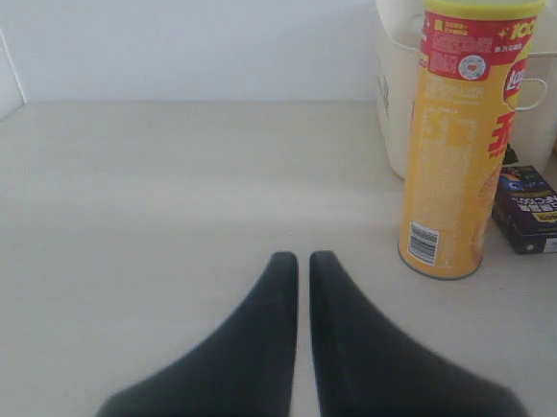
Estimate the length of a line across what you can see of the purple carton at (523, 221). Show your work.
Physical size ≈ 5.7 cm
Edge pixels: (507, 237), (555, 192)
Apparent size = √((555 − 507)² + (237 − 192)²) = 66 px
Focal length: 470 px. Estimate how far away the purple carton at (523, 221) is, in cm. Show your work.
Depth = focal length × physical size / apparent size = 470 × 5.7 / 66 = 40.6 cm
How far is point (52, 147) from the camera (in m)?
0.58
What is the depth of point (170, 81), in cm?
67.2
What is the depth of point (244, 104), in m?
0.67
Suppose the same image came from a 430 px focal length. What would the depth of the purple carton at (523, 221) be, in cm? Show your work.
Depth = focal length × physical size / apparent size = 430 × 5.7 / 66 = 37.1 cm
